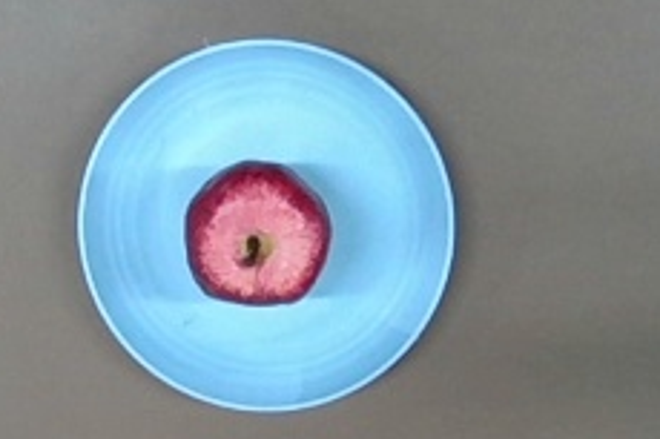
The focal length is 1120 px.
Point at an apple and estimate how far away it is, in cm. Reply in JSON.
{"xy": [256, 225], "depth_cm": 52.9}
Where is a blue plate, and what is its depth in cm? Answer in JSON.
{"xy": [297, 104], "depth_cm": 59.6}
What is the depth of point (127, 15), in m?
0.600
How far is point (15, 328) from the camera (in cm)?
63.8
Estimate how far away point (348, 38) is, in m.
0.593
